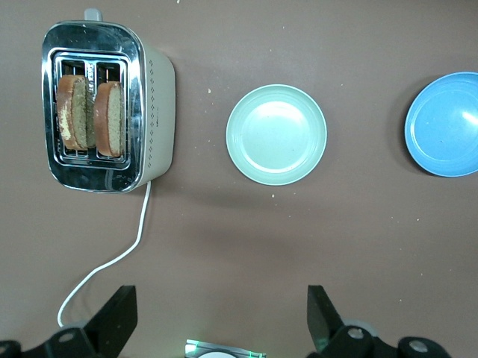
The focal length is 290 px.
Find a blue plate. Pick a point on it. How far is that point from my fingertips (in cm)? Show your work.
Where the fingertips would meet: pixel (223, 291), depth ≈ 16.4 cm
Blue plate: pixel (442, 118), depth ≈ 56.4 cm
Forward = object depth - fingertip depth = 56.4 - 16.4 = 40.0 cm
Right of the fingertips ≈ 40.6 cm
Down from the fingertips ≈ -18.7 cm
Distance = sqrt(forward^2 + right^2 + down^2) = sqrt(40.0^2 + 40.6^2 + (-18.7)^2) = 60.0 cm
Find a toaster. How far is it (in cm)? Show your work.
Position in the image: (92, 48)
Opposite edges: (108, 22), (108, 192)
Apparent size = 192 - 22 = 170 px
Physical size ≈ 24.4 cm
Depth = focal length * physical size / apparent size = 290 * 24.4 / 170 = 41.6 cm
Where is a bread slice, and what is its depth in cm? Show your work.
Position in the image: (108, 106)
Opposite edges: (108, 82), (108, 156)
Apparent size = 156 - 82 = 74 px
Physical size ≈ 10.1 cm
Depth = focal length * physical size / apparent size = 290 * 10.1 / 74 = 39.6 cm
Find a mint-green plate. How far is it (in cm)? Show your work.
Position in the image: (276, 132)
Opposite edges: (276, 84), (276, 185)
Apparent size = 185 - 84 = 101 px
Physical size ≈ 19.9 cm
Depth = focal length * physical size / apparent size = 290 * 19.9 / 101 = 57.1 cm
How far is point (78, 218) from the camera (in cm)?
65.4
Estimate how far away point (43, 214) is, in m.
0.657
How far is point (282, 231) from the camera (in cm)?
63.5
